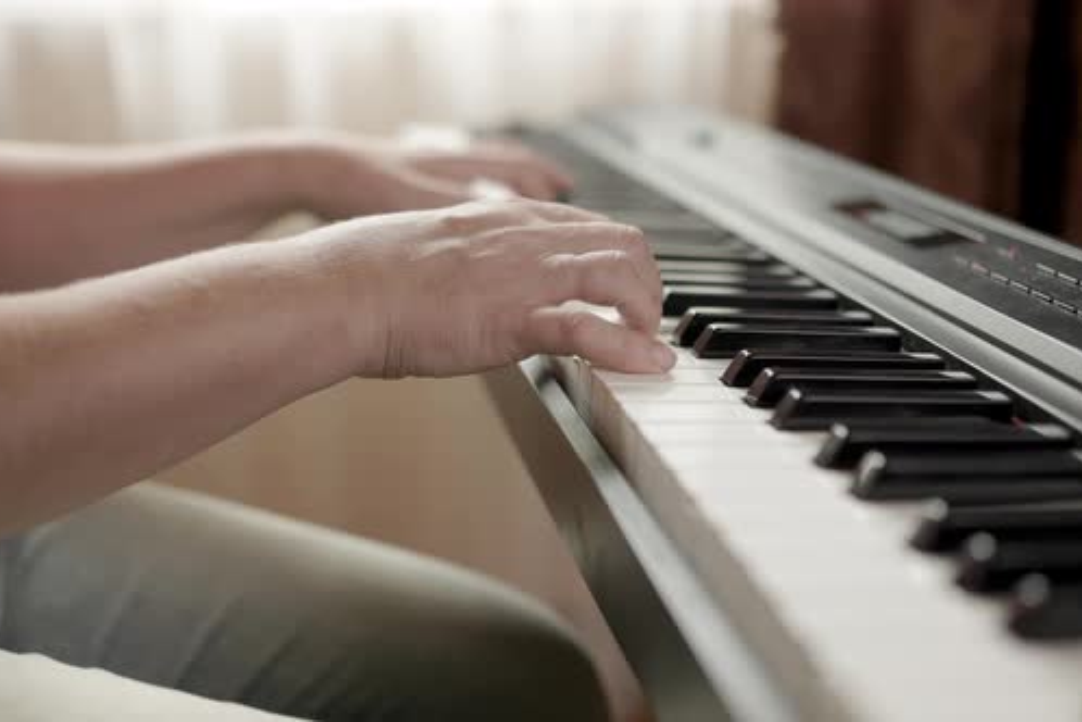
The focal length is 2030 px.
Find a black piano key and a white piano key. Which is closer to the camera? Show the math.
Black piano key: at (1052, 520), depth ≈ 60.4 cm
White piano key: at (661, 377), depth ≈ 75.0 cm
Depths: 60.4 < 75.0
Answer: black piano key
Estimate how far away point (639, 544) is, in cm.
64.8
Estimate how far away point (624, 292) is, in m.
0.764
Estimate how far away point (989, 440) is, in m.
0.667
